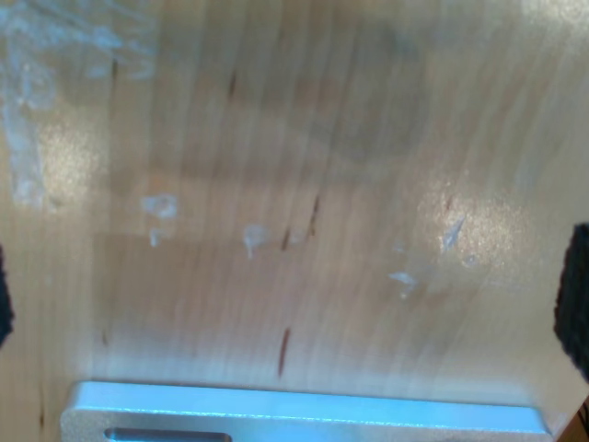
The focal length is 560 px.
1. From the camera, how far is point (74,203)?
11.4 cm
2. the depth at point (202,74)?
10.2 cm
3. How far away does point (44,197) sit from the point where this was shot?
11.3 cm
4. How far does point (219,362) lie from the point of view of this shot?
14.2 cm
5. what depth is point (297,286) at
13.0 cm
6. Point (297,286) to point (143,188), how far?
4.2 cm
